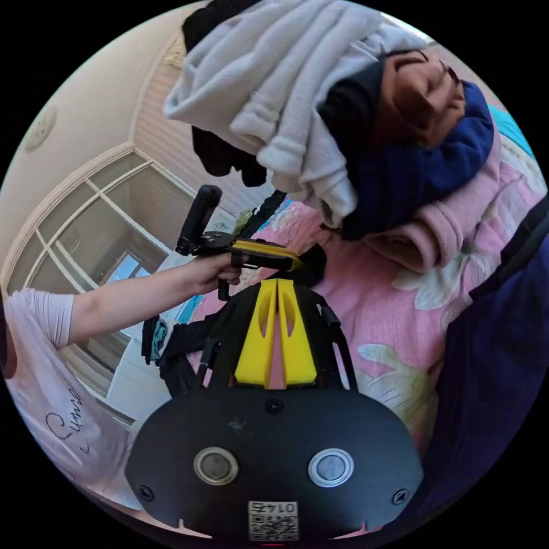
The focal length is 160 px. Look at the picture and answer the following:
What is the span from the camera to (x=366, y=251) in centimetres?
17.4

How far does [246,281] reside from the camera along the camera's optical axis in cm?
48.8

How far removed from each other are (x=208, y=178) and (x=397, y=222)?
2206 millimetres

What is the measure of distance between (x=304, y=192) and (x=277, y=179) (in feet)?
0.099

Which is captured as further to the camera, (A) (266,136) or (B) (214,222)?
(B) (214,222)

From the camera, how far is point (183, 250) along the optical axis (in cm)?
22.6

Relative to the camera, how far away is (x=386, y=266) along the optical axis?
0.138 meters

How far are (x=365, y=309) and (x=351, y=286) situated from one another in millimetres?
37

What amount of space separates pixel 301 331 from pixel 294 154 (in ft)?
0.319

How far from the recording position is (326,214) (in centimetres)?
16.6

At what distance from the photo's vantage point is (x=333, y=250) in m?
0.233

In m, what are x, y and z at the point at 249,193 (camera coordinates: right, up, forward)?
(-0.273, 1.032, 1.728)

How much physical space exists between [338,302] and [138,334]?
1614mm

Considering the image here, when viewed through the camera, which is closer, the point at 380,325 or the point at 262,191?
the point at 380,325

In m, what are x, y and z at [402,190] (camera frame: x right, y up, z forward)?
(0.072, 0.049, 0.063)

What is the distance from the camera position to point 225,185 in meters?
1.713

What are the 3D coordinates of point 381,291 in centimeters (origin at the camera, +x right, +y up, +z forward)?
(10.0, -1.1, 12.8)

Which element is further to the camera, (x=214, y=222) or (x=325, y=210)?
(x=214, y=222)

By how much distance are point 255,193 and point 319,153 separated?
189.7 centimetres

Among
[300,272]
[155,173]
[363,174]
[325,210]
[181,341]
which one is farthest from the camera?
[155,173]

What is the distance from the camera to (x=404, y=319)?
9.7cm

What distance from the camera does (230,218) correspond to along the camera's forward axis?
2.050 meters

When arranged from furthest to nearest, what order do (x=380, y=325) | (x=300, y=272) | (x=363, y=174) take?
(x=300, y=272) → (x=380, y=325) → (x=363, y=174)
